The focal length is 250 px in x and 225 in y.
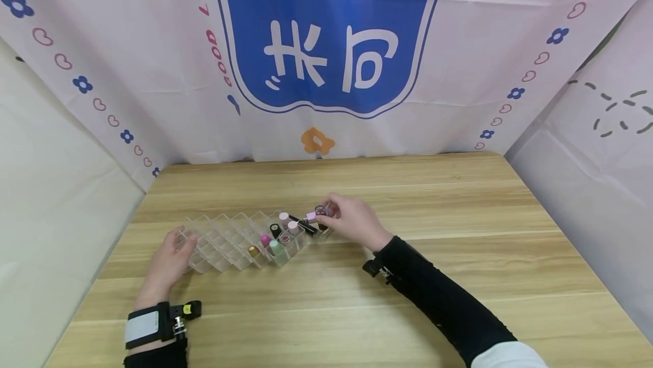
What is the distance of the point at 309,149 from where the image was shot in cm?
69.3

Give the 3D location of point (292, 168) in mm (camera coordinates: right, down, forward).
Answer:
(-118, -52, 696)

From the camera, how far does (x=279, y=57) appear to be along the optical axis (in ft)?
1.564

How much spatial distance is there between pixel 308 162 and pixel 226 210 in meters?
0.267

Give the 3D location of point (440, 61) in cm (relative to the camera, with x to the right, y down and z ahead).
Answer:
(23.0, -29.6, 53.3)

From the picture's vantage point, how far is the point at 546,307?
17.48 inches

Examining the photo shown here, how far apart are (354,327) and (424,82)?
58.0cm

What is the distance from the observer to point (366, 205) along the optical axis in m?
0.445

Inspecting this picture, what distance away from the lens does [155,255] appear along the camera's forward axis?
0.435 meters

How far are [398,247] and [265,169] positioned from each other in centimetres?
44.7

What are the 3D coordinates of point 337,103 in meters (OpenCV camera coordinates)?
(0.007, -0.207, 0.561)

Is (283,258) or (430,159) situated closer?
(283,258)

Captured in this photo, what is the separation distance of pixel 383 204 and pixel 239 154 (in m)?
0.436

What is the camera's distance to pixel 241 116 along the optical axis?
0.596 metres

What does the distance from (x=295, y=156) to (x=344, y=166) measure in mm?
145

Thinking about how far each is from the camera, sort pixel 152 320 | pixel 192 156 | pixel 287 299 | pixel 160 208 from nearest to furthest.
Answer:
pixel 152 320
pixel 287 299
pixel 160 208
pixel 192 156

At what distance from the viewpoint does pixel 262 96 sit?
529mm

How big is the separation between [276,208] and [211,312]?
25.7 centimetres

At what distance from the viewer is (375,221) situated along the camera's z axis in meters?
0.432

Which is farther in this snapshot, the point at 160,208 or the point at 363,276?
the point at 160,208

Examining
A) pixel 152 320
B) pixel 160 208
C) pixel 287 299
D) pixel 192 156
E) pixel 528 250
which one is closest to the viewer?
pixel 152 320

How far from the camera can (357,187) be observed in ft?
2.109
